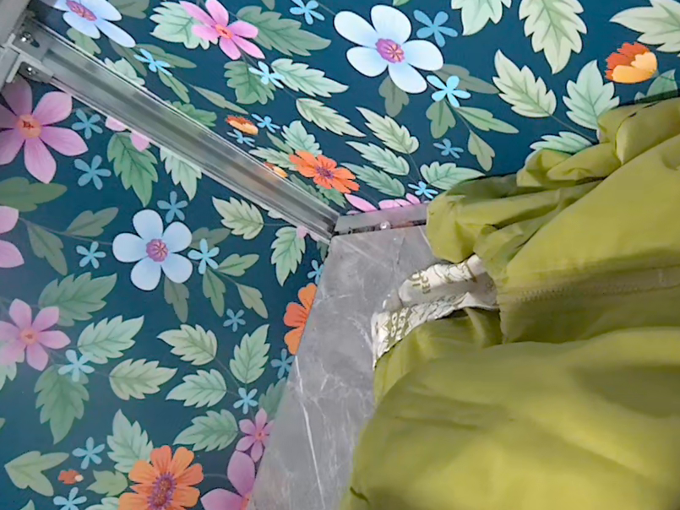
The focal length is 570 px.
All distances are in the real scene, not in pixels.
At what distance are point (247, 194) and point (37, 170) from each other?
0.733ft

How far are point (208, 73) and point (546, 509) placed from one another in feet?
1.722

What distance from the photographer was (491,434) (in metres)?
0.235

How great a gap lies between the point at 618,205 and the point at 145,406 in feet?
1.998

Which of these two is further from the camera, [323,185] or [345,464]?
[323,185]

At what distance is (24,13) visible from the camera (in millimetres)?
589

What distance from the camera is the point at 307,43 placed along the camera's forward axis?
20.05 inches

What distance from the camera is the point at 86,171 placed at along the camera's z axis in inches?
28.15

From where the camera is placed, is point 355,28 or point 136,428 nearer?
point 355,28

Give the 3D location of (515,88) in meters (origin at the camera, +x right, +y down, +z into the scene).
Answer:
(0.143, -0.125, 0.449)

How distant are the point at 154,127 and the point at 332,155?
0.211 m

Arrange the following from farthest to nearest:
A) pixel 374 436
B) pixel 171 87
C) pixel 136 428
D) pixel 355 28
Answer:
pixel 136 428
pixel 171 87
pixel 355 28
pixel 374 436

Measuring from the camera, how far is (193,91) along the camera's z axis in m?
0.668

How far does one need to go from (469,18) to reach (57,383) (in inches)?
22.10

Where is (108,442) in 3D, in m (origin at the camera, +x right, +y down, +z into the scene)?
(-0.257, 0.206, 0.712)

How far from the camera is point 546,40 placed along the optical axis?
0.395 metres

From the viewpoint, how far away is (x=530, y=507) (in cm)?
21.9

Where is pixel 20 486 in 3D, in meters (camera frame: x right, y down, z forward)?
(-0.324, 0.232, 0.664)

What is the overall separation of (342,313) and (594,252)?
1.387 ft

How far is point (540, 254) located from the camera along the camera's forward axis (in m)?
0.350

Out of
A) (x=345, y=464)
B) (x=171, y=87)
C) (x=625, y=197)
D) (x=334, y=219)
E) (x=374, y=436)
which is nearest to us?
(x=374, y=436)

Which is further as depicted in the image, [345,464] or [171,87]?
[171,87]

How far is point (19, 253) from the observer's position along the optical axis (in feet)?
2.222
